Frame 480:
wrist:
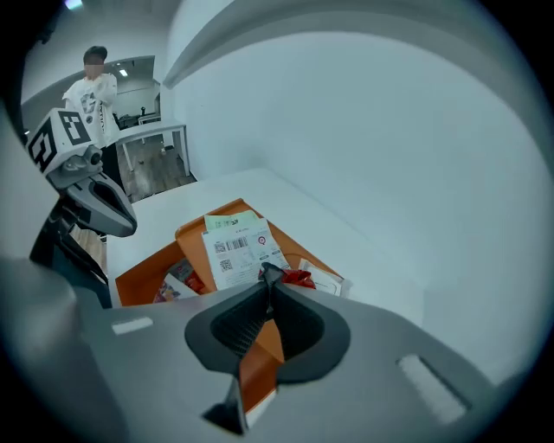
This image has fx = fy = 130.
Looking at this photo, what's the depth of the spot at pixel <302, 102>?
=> Roughly 34.6 cm from the viewpoint.
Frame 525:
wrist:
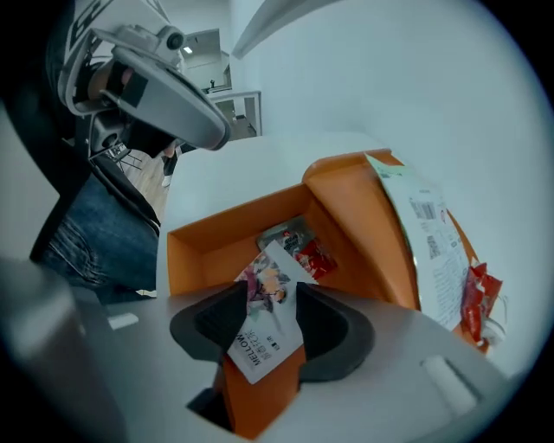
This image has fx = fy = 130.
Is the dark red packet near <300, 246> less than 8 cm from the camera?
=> No.
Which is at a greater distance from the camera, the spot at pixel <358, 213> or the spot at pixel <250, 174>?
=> The spot at pixel <250, 174> is further.
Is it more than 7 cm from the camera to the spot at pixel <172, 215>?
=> Yes.
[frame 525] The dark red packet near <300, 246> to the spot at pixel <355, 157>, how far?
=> About 10.5 cm.
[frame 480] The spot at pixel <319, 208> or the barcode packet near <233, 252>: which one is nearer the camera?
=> The barcode packet near <233, 252> is closest.
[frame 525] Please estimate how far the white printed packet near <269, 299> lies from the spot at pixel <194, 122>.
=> Around 13.5 cm.
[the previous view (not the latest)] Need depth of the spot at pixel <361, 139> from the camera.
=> Depth: 28.6 cm.
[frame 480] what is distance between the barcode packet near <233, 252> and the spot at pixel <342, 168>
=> They're about 37.5 cm apart.
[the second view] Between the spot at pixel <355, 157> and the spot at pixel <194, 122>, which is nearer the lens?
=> The spot at pixel <194, 122> sits closer.
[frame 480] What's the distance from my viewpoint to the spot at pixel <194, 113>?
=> Somewhere near 98.7 cm.
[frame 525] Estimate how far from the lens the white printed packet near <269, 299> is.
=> It's about 9.5 cm away.
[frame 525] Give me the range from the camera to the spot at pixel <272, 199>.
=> It's roughly 10.8 cm from the lens.
